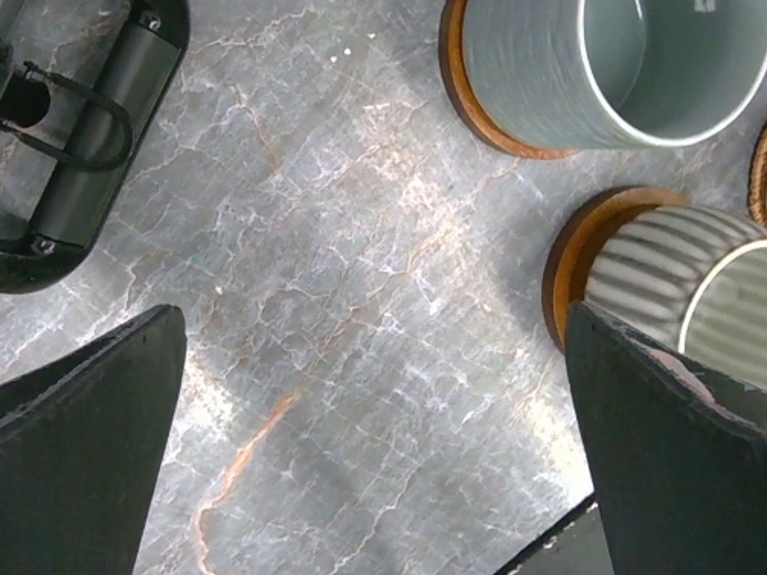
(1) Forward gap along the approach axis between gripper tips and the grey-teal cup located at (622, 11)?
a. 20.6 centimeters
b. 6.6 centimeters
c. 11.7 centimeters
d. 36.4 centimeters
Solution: a. 20.6 centimeters
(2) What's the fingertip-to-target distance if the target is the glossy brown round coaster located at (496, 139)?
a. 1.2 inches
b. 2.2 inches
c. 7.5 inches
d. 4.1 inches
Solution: c. 7.5 inches
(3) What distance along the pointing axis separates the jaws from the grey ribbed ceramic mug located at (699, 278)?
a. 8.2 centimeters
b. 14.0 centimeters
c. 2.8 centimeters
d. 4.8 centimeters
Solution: a. 8.2 centimeters
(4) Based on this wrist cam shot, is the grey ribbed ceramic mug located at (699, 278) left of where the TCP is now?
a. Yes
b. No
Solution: b. No
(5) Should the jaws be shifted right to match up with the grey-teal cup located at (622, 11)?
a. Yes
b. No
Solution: a. Yes
